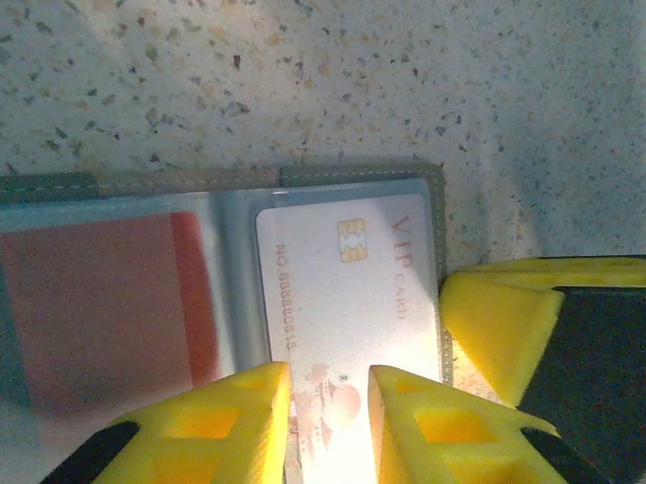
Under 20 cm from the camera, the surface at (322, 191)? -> yes
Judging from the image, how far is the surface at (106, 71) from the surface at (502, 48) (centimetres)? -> 13.6 cm
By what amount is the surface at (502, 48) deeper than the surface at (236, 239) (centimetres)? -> 4.6 cm
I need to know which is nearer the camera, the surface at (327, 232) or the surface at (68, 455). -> the surface at (68, 455)
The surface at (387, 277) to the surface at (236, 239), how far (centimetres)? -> 4.8 cm
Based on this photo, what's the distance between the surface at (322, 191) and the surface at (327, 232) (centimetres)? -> 1.2 cm
